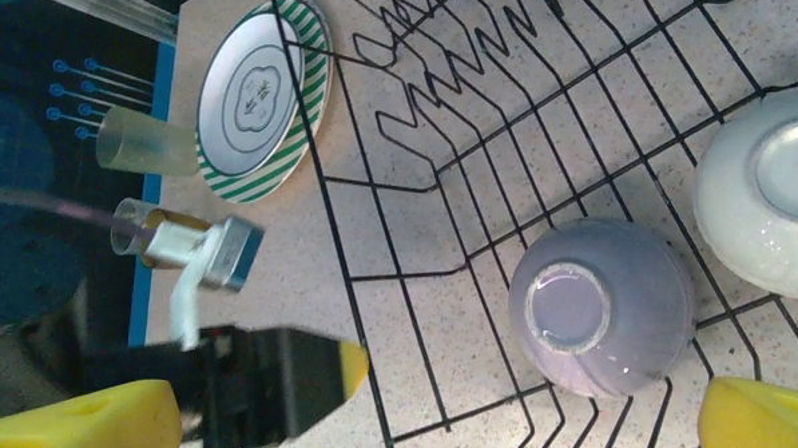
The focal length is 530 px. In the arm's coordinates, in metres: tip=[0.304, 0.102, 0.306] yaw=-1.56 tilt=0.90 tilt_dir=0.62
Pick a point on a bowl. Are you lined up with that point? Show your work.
Bowl: pixel (602, 301)
Going straight down, the gripper lands at: (713, 353)
Gap right in the image ≈ -0.038 m
Gap up in the image ≈ 0.029 m
Image right, in the arm's axes = (cos(yaw), sin(yaw)) = (cos(-1.56), sin(-1.56)) = (0.011, -1.000)
Image up, in the arm's axes = (-sin(yaw), cos(yaw)) = (1.000, 0.011)
Move = gap right × image right + gap up × image up = -0.038 × (0.011, -1.000) + 0.029 × (1.000, 0.011) = (0.029, 0.038) m
Target = tip + move = (0.304, 0.102) + (0.029, 0.038) = (0.333, 0.140) m
Distance to move = √(0.029² + 0.038²) = 0.048 m
Lined up (within 0.02 m)? 0.048 ≥ 0.02, so no
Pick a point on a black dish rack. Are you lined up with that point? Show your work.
Black dish rack: pixel (548, 47)
Going straight down, the gripper lands at: (713, 353)
Gap right in the image ≈ -0.090 m
Gap up in the image ≈ 0.241 m
Image right, in the arm's axes = (cos(yaw), sin(yaw)) = (cos(-1.56), sin(-1.56)) = (0.011, -1.000)
Image up, in the arm's axes = (-sin(yaw), cos(yaw)) = (1.000, 0.011)
Move = gap right × image right + gap up × image up = -0.090 × (0.011, -1.000) + 0.241 × (1.000, 0.011) = (0.240, 0.093) m
Target = tip + move = (0.304, 0.102) + (0.240, 0.093) = (0.544, 0.195) m
Distance to move = √(0.240² + 0.093²) = 0.257 m
Lined up (within 0.02 m)? 0.257 ≥ 0.02, so no
